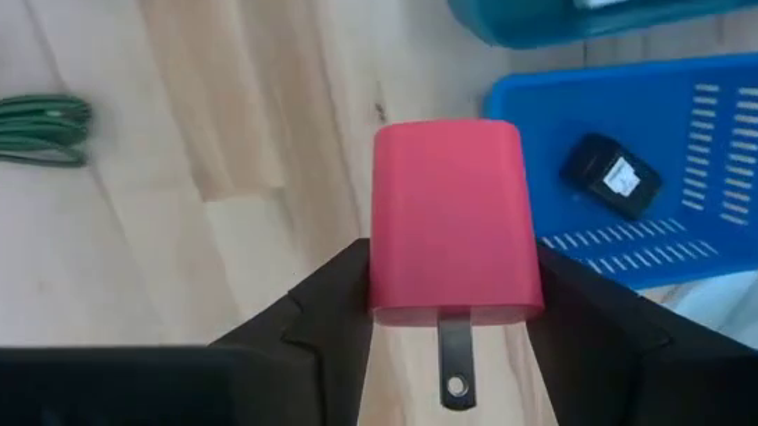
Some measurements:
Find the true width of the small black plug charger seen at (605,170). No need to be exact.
31 mm.
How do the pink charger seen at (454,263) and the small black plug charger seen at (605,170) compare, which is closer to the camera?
The pink charger.
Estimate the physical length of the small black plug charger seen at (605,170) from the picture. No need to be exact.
50 mm.
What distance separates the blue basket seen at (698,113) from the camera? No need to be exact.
262 mm.
